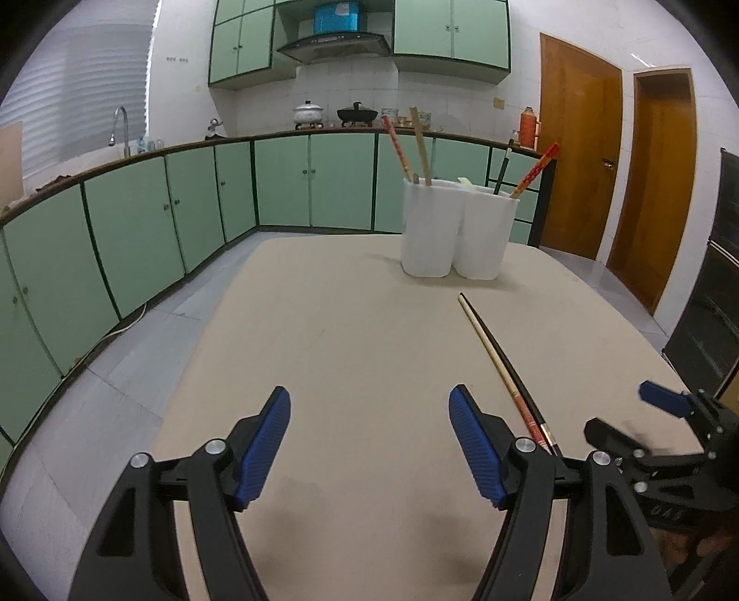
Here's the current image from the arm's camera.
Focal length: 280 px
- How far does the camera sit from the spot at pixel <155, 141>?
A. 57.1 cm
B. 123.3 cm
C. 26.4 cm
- B. 123.3 cm
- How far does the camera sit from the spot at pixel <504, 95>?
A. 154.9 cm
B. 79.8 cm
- A. 154.9 cm
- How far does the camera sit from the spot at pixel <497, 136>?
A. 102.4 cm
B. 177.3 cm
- B. 177.3 cm
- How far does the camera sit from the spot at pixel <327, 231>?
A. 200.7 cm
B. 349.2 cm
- A. 200.7 cm
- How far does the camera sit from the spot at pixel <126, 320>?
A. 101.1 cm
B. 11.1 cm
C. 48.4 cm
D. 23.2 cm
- A. 101.1 cm
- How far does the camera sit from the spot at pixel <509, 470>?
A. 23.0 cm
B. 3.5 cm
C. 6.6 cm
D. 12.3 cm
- C. 6.6 cm
